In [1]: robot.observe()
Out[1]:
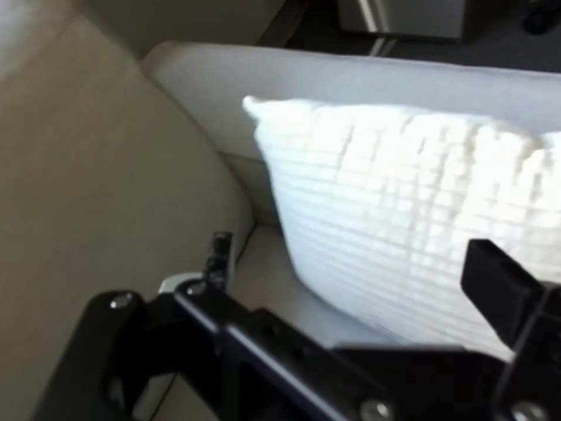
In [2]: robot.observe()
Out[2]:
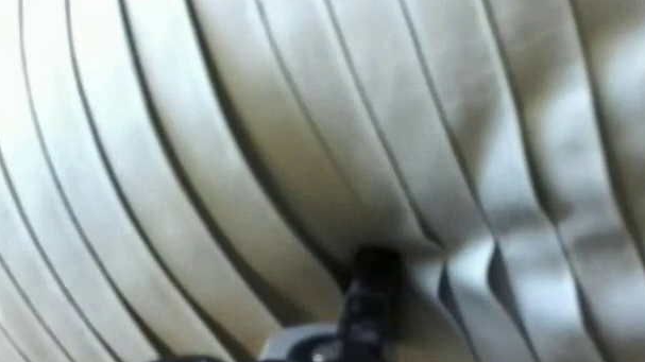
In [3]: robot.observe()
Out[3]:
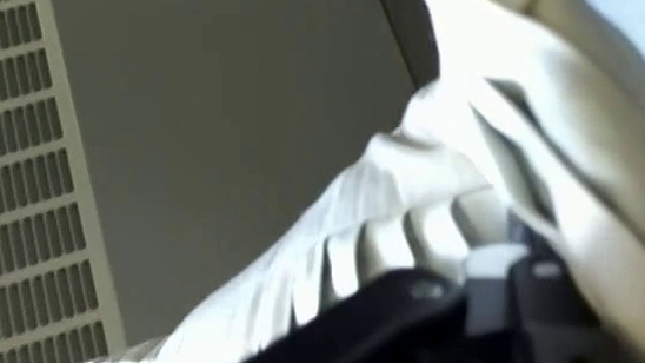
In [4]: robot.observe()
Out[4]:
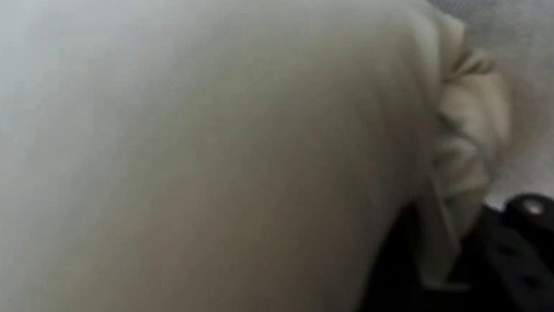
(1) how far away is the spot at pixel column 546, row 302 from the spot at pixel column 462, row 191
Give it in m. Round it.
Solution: 0.03
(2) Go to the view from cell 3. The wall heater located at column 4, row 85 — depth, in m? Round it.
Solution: 0.85
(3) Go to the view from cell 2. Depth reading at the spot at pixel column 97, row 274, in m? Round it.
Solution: 0.16
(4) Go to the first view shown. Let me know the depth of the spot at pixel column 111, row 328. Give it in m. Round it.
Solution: 0.10
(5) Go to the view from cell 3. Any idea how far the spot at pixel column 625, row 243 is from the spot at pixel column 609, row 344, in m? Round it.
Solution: 0.02
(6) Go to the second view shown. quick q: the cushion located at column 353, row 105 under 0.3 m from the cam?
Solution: yes
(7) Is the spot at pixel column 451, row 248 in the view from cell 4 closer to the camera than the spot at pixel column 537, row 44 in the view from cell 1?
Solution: yes
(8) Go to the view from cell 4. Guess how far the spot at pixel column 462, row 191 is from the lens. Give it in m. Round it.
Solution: 0.12
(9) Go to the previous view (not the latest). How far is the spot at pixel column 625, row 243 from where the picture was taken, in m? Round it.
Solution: 0.12
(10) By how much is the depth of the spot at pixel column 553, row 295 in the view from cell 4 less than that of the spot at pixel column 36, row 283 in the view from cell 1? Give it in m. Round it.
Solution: 0.28
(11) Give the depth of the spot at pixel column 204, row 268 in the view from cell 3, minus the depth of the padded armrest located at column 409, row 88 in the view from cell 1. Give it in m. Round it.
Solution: 0.21
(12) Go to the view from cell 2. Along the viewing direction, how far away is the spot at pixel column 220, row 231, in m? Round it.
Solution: 0.15
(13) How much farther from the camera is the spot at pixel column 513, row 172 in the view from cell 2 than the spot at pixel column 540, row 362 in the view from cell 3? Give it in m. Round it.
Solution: 0.03
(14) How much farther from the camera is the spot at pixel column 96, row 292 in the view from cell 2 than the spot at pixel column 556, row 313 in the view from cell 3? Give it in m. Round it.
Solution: 0.05
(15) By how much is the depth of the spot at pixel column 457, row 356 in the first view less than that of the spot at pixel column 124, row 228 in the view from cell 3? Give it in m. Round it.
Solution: 0.70
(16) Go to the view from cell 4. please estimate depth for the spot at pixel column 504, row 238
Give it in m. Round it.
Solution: 0.10
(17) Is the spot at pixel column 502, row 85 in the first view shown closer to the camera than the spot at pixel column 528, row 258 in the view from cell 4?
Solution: no
